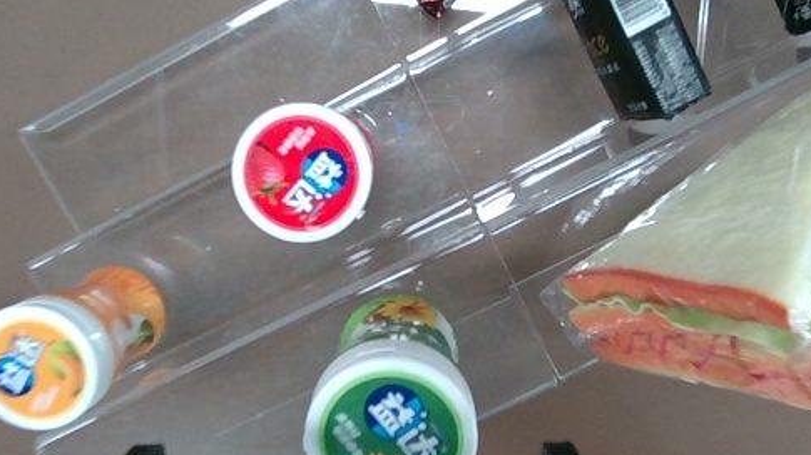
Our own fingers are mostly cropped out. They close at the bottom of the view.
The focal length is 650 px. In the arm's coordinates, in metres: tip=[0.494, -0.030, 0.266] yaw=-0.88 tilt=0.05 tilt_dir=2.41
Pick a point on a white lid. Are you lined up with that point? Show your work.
White lid: pixel (390, 425)
Going straight down, the gripper lands at: (377, 380)
Error right in the picture ≈ 0.004 m
Error up in the picture ≈ -0.015 m
Picture right, in the arm's axes = (cos(yaw), sin(yaw)) = (cos(-0.88), sin(-0.88)) = (0.637, -0.771)
Picture up, in the arm's axes = (-sin(yaw), cos(yaw)) = (0.771, 0.637)
Move = error right * picture right + error up * picture up = 0.004 * (0.637, -0.771) + (-0.015) * (0.771, 0.637) = (-0.009, -0.013) m
Target = tip + move = (0.494, -0.030) + (-0.009, -0.013) = (0.485, -0.043) m
Distance to move = sqrt((-0.009)^2 + (-0.013)^2) = 0.016 m
Lined up (within 0.02 m)? 0.016 < 0.02, so yes
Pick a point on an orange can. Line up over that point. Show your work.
Orange can: pixel (47, 358)
Going straight down, the gripper lands at: (377, 380)
Error right in the picture ≈ -0.143 m
Error up in the picture ≈ -0.013 m, ignoring height (the point only appears above the landing spot because of the viewpoint)
Picture right, in the arm's axes = (cos(yaw), sin(yaw)) = (cos(-0.88), sin(-0.88)) = (0.637, -0.771)
Picture up, in the arm's axes = (-sin(yaw), cos(yaw)) = (0.771, 0.637)
Move = error right * picture right + error up * picture up = -0.143 * (0.637, -0.771) + (-0.013) * (0.771, 0.637) = (-0.101, 0.102) m
Target = tip + move = (0.494, -0.030) + (-0.101, 0.102) = (0.393, 0.072) m
Distance to move = sqrt((-0.101)^2 + 0.102^2) = 0.144 m
Lined up before moving (within 0.02 m)? 0.144 >= 0.02, so no
